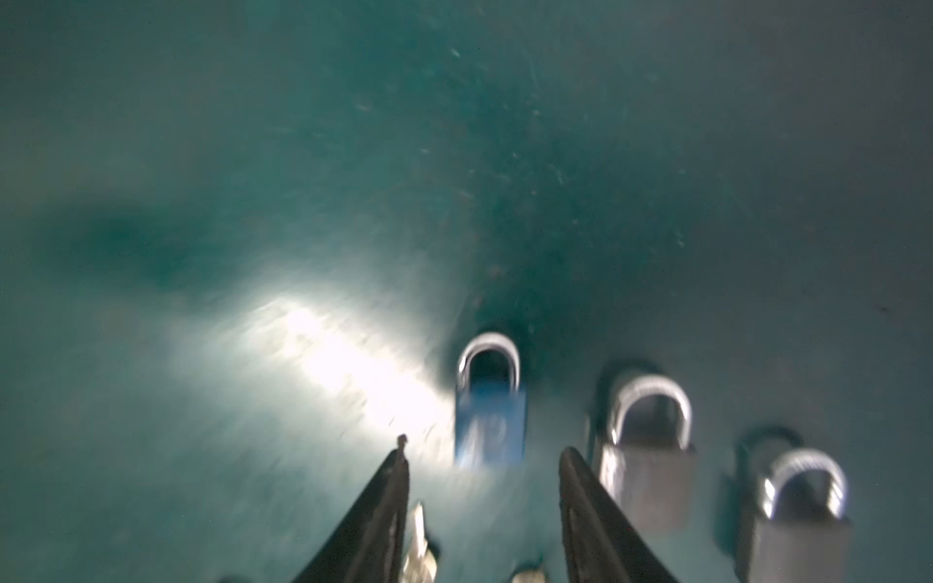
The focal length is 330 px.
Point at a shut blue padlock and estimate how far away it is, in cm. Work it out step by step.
Location: (489, 423)
Endpoints: (489, 466), (492, 331)
Size in pixels = √((492 − 489)² + (466 − 331)²) = 135 px
Actual size ≈ 4.4 cm
Depth = focal length × actual size / size in pixels = 330 × 4.4 / 135 = 10.8 cm
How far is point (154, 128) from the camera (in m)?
0.110
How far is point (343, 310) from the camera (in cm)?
11.7
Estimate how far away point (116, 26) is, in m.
0.105
